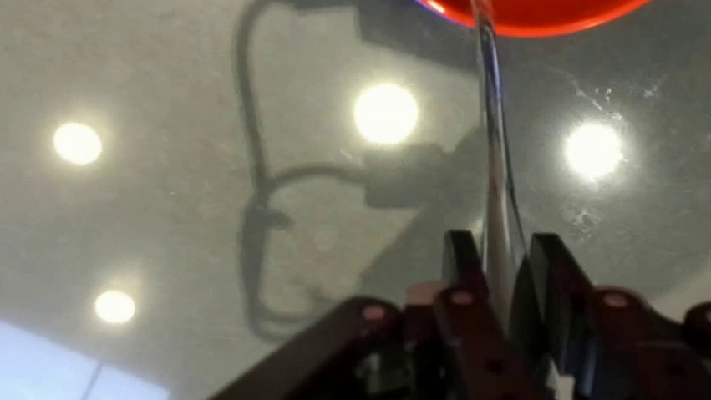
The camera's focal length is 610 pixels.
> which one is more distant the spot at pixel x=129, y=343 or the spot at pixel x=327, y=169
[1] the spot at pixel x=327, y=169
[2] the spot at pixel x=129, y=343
[2]
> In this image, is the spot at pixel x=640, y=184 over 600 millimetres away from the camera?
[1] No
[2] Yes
[1]
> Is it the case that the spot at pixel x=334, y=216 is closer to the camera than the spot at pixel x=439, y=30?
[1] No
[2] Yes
[1]
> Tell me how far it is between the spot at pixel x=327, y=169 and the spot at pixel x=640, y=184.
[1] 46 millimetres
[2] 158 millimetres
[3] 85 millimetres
[2]
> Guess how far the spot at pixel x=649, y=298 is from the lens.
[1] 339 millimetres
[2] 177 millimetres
[1]
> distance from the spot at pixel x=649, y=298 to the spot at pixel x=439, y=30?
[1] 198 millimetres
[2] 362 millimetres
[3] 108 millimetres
[1]
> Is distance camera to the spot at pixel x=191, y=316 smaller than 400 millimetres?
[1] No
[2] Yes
[2]
